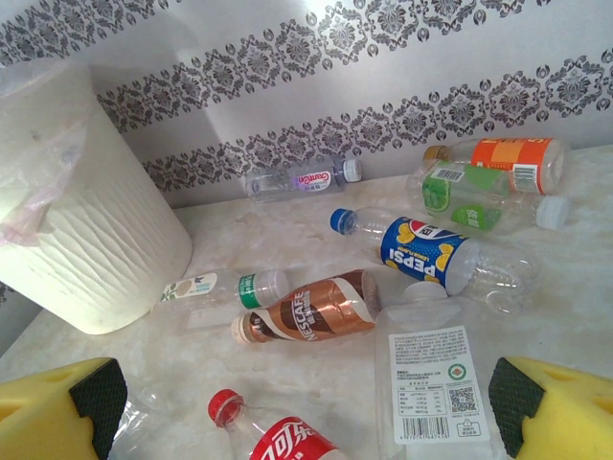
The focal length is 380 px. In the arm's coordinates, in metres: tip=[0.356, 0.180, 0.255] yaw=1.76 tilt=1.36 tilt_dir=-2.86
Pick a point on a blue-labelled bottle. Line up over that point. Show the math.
Blue-labelled bottle: at (492, 273)
Spot straight below the gripper: below the picture
Gap right in the picture: about 0.092 m
Gap up in the picture: about 0.174 m
Picture right, in the arm's axes = (cos(yaw), sin(yaw)) = (cos(1.76), sin(1.76)) = (-0.188, 0.982)
Picture up, in the arm's axes = (-sin(yaw), cos(yaw)) = (-0.982, -0.188)
Move = gap right * picture right + gap up * picture up = 0.092 * (-0.188, 0.982) + 0.174 * (-0.982, -0.188) = (-0.188, 0.058) m
Target = tip + move = (0.356, 0.180) + (-0.188, 0.058) = (0.168, 0.238) m
Distance to move = sqrt((-0.188)^2 + 0.058^2) = 0.197 m
Lined up before the move (within 0.02 m)? 0.197 >= 0.02, so no
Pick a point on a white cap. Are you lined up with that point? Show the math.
White cap: at (554, 208)
Spot straight below the gripper: below the picture
Gap right in the picture: about 0.171 m
Gap up in the picture: about 0.236 m
Picture right, in the arm's axes = (cos(yaw), sin(yaw)) = (cos(1.76), sin(1.76)) = (-0.188, 0.982)
Picture up, in the arm's axes = (-sin(yaw), cos(yaw)) = (-0.982, -0.188)
Move = gap right * picture right + gap up * picture up = 0.171 * (-0.188, 0.982) + 0.236 * (-0.982, -0.188) = (-0.264, 0.124) m
Target = tip + move = (0.356, 0.180) + (-0.264, 0.124) = (0.092, 0.304) m
Distance to move = sqrt((-0.264)^2 + 0.124^2) = 0.292 m
Lined up (within 0.02 m)? 0.292 >= 0.02, so no
